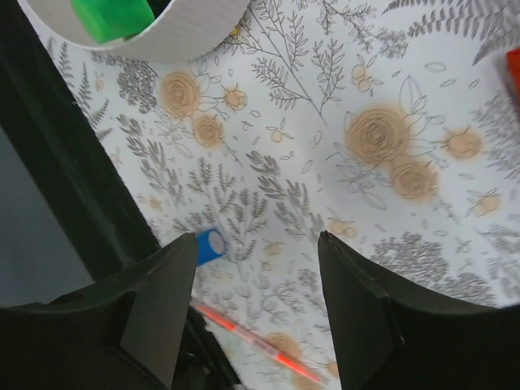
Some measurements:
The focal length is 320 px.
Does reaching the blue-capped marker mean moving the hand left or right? Left
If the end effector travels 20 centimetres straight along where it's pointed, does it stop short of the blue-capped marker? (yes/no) No
